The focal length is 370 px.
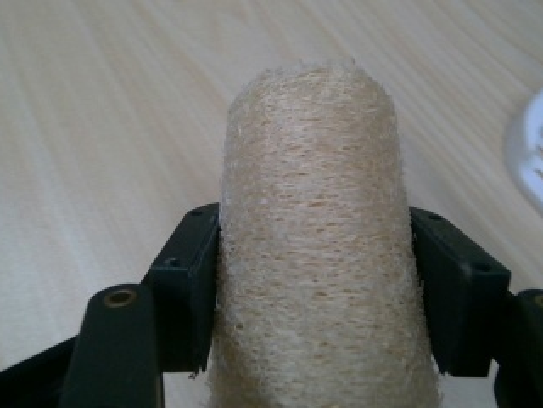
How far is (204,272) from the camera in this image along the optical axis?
0.071 metres

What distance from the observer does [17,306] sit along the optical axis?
13.5 centimetres

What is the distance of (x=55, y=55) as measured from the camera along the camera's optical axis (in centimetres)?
17.9

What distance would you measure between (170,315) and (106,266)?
8.6cm

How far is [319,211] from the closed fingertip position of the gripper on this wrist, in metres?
0.049

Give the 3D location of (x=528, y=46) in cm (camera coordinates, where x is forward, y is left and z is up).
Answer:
(18.4, -13.0, 8.0)

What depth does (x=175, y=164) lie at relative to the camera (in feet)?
0.514

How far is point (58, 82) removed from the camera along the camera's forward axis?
17.3 centimetres

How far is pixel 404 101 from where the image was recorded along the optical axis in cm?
17.0

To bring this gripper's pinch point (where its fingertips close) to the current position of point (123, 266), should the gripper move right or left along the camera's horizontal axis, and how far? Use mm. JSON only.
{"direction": "left", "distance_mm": 66}

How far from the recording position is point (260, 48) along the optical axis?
181 mm

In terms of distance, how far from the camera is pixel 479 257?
6.7 cm

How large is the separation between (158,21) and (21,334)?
0.504 feet

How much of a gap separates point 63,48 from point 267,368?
188 millimetres

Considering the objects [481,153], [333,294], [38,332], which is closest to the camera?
[333,294]

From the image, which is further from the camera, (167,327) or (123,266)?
(123,266)

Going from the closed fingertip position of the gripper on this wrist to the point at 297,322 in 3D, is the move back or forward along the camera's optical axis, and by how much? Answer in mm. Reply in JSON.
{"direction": "back", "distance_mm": 52}

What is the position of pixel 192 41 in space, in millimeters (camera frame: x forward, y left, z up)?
(182, 39, 80)

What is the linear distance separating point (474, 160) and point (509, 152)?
0.015 meters

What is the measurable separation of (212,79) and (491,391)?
161 millimetres

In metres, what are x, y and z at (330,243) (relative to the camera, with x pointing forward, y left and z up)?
(0.062, -0.010, -0.007)

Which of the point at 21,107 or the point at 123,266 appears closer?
the point at 123,266

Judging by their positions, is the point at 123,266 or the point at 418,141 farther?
the point at 418,141

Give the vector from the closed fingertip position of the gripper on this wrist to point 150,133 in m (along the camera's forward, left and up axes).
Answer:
(0.050, 0.063, 0.037)

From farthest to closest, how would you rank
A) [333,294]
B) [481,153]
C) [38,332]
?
[481,153]
[38,332]
[333,294]

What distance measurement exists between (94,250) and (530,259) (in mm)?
170

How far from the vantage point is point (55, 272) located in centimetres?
13.9
